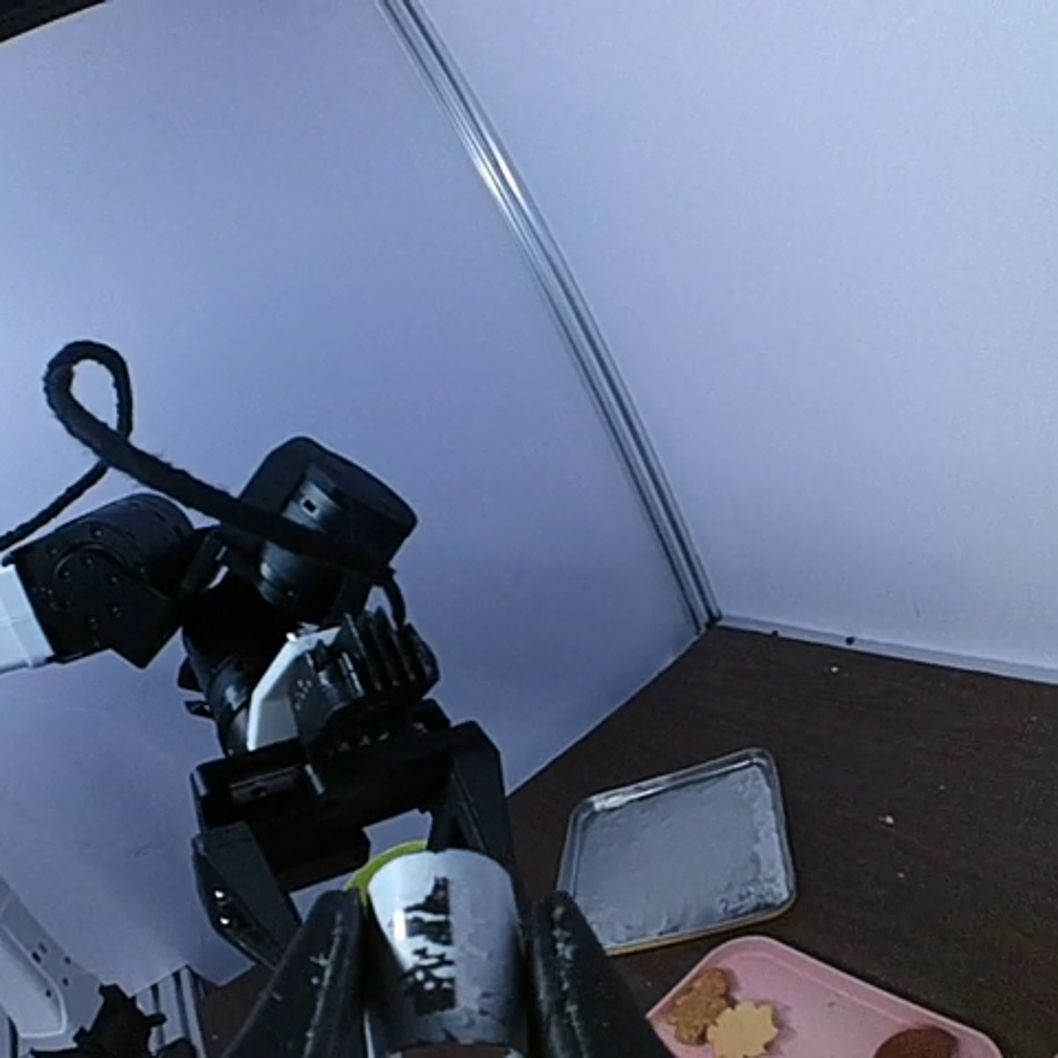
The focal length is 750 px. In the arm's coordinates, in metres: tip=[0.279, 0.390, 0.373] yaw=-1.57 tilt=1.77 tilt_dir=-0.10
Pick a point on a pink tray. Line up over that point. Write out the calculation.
Pink tray: at (834, 1015)
Spot straight below the gripper: (447, 924)
Offset right in the picture ≈ 0.079 m
Offset up in the picture ≈ 0.190 m (measured parallel to the ground, though from here the point appears below the landing spot)
Picture right, in the arm's axes = (cos(yaw), sin(yaw)) = (cos(-1.57), sin(-1.57)) = (0.001, -1.000)
Picture up, in the arm's axes = (-sin(yaw), cos(yaw)) = (1.000, 0.001)
Move = offset right × picture right + offset up × picture up = 0.079 × (0.001, -1.000) + 0.190 × (1.000, 0.001) = (0.190, -0.079) m
Target = tip + move = (0.279, 0.390) + (0.190, -0.079) = (0.469, 0.311) m
Length of the move = √(0.190² + (-0.079)²) = 0.206 m
Lined up before moving (within 0.02 m)? 0.206 ≥ 0.02, so no
